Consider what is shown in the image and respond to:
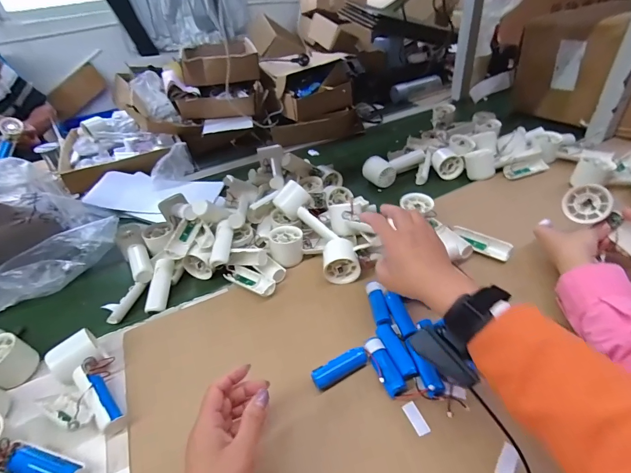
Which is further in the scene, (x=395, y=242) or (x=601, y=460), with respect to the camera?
(x=395, y=242)

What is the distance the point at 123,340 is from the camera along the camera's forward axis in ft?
1.70

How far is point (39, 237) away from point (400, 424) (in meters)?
0.68

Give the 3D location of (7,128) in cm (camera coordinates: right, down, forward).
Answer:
(-95.3, -33.4, 106.9)

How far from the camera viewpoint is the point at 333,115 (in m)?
0.97

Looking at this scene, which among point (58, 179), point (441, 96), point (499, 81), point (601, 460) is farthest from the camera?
point (441, 96)

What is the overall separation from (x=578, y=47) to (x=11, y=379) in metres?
1.26

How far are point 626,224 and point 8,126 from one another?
1.54 m

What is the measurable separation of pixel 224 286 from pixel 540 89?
0.98 metres

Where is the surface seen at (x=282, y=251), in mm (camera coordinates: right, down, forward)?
(-57, 26, 588)

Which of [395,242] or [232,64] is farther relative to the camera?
[232,64]

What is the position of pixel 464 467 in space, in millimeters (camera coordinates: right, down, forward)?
(156, 241, 363)

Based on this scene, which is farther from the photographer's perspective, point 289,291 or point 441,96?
point 441,96

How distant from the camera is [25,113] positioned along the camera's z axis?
1259 millimetres

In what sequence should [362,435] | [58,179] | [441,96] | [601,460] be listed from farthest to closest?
[441,96] → [58,179] → [362,435] → [601,460]

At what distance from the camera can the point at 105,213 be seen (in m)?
0.78

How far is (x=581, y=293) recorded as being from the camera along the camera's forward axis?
0.42 metres

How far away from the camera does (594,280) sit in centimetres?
42.6

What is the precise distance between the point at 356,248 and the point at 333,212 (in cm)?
9.2

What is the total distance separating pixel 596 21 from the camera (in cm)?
76.9

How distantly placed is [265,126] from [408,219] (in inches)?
26.00

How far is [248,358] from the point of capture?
1.541 feet

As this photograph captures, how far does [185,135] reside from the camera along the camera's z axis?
3.195 ft
